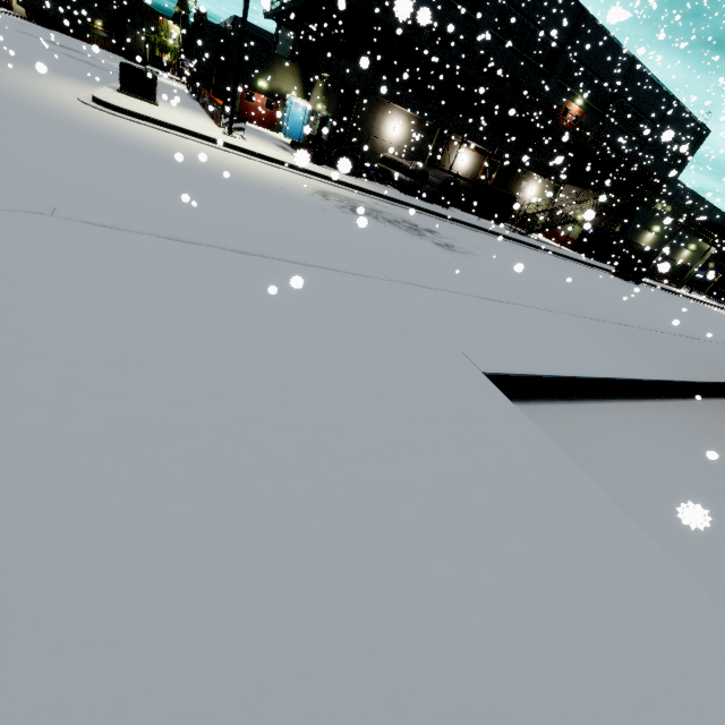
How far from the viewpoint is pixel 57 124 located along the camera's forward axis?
8.31 m

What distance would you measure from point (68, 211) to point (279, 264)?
2.32 meters

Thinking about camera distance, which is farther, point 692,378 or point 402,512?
point 692,378

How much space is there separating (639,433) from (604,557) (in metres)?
4.02

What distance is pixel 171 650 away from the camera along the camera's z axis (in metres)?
1.31

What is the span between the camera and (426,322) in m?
4.96

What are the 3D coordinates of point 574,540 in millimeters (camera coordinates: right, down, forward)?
(1444, 1213, 2465)

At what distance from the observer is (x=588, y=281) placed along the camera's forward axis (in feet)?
61.0

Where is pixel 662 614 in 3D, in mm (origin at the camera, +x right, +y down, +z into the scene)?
(1819, 1531, 2201)

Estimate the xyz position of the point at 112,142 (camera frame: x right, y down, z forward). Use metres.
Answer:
(-5.96, -5.26, 8.66)

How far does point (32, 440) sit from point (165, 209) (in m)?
5.42

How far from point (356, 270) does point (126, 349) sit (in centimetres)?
382

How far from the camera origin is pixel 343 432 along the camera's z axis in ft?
8.49

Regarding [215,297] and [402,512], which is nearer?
[402,512]

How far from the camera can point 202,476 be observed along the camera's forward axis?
1922mm

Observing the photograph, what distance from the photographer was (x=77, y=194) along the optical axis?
17.3ft

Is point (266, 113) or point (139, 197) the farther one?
point (266, 113)

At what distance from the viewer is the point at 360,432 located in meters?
2.65

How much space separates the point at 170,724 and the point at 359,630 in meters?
0.73

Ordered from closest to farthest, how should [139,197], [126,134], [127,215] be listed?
[127,215], [139,197], [126,134]

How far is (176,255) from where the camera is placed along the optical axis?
13.3 ft

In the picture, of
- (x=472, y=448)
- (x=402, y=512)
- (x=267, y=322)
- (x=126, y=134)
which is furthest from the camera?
(x=126, y=134)

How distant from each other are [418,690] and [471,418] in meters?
2.16
